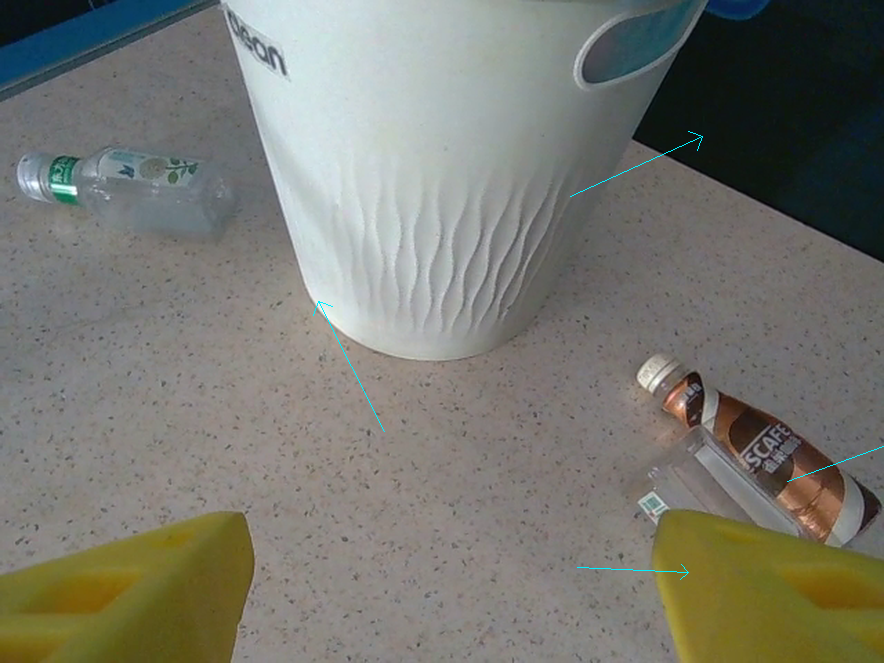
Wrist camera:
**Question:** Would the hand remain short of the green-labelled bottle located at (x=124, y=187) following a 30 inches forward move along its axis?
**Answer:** No.

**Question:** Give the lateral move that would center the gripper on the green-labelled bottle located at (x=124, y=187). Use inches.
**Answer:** 10.1 left

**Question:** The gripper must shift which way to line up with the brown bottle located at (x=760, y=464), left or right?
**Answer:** right

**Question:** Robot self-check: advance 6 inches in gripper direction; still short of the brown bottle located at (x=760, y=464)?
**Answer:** Yes.

